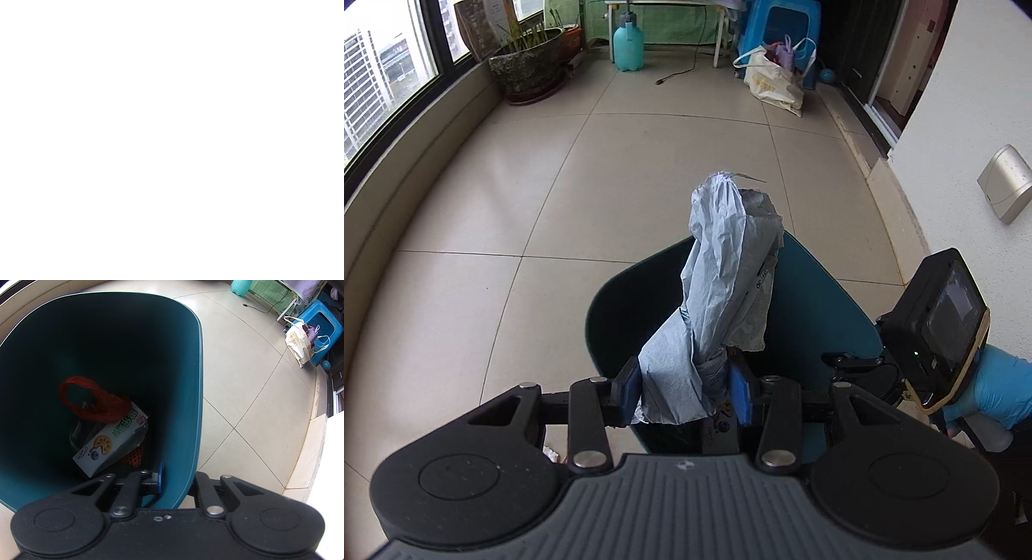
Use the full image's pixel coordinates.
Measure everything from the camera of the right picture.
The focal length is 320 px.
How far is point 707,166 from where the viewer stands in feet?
2.62

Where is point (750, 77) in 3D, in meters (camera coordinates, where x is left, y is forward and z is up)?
(-0.248, 1.007, 0.795)

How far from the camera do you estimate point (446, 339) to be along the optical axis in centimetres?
51.1

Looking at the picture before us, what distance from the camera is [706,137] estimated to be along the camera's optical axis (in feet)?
2.86

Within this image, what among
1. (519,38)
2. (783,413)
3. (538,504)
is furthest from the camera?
(519,38)

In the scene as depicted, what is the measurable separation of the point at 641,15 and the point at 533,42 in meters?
0.61

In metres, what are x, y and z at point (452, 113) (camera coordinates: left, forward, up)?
(0.805, 0.757, 0.594)

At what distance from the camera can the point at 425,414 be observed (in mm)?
424

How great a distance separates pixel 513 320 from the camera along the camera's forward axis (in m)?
0.55

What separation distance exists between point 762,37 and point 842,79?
0.40 metres

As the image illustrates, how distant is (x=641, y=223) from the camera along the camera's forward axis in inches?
26.76

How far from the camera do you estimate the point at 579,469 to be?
0.183ft

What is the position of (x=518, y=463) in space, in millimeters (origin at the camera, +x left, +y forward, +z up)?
(35, 52, -37)

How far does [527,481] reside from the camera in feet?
0.16

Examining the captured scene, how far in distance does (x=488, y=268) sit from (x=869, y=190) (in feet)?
3.38

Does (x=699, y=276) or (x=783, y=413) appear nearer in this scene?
(x=783, y=413)

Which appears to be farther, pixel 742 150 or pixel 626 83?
pixel 626 83

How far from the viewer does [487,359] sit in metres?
0.50

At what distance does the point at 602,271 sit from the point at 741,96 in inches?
35.55

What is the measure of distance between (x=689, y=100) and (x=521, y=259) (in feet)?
2.63

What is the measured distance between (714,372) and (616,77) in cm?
138.0

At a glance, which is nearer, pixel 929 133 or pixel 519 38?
pixel 929 133

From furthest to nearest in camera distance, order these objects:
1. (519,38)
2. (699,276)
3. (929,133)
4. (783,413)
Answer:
1. (519,38)
2. (929,133)
3. (699,276)
4. (783,413)
